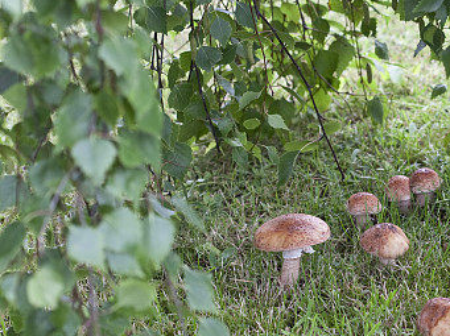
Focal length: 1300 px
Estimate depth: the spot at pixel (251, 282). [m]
It's roughly 2.05 meters from the lens.

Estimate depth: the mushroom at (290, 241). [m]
It's roughly 1.94 meters from the lens.

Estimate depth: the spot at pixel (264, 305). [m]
It's roughly 1.99 meters from the lens.

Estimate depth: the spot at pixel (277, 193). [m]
It's roughly 2.25 meters from the lens.

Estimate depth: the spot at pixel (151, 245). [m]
It's roughly 1.28 meters from the lens.

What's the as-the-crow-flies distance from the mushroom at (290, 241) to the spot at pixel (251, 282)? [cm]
It comes to 14 centimeters.

